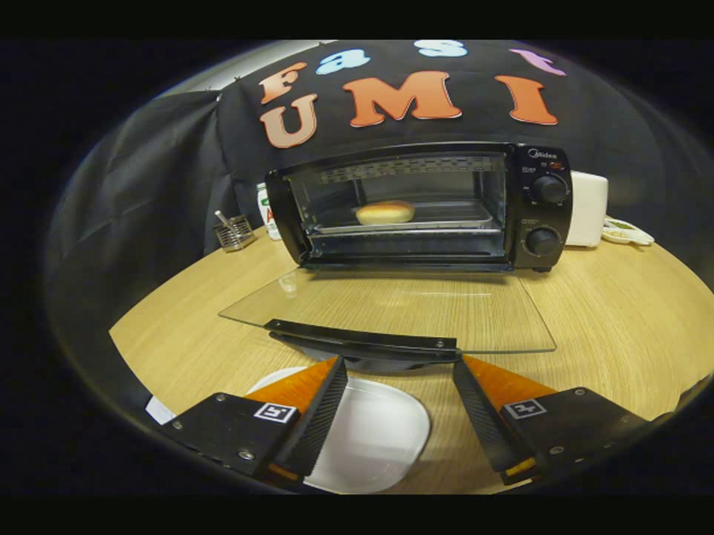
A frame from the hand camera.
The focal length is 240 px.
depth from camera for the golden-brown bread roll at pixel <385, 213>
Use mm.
303

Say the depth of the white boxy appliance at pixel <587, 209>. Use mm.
214

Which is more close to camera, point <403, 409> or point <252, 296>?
point <403, 409>

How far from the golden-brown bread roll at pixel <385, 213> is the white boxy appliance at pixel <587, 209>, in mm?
309

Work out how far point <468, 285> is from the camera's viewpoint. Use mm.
270

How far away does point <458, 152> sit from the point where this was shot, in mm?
202

